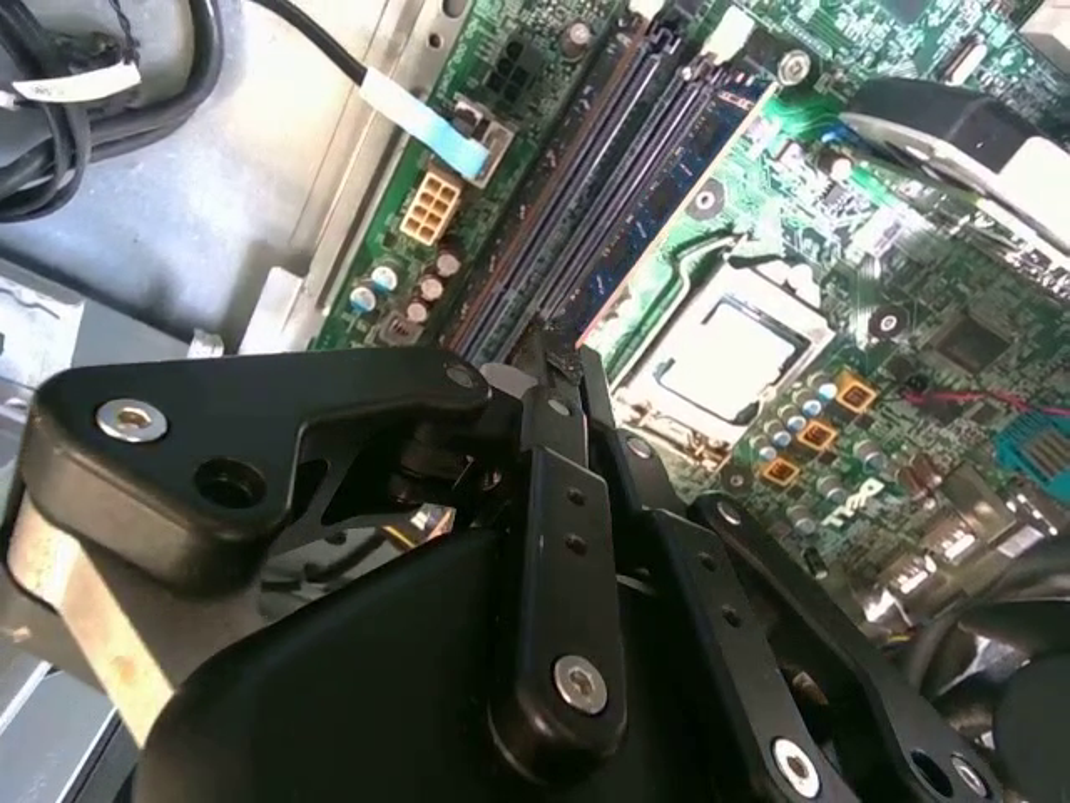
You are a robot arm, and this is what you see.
Operator: In which direction, left or right, would the square silver processor seen at [741, 343] travel across the frame if it were taken away from the middle? Format: JSON
Robot: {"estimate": "right"}
Operator: If the camera had to dodge the motherboard seen at [815, 280], which way should it dodge, left or right? Format: JSON
Robot: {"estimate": "left"}
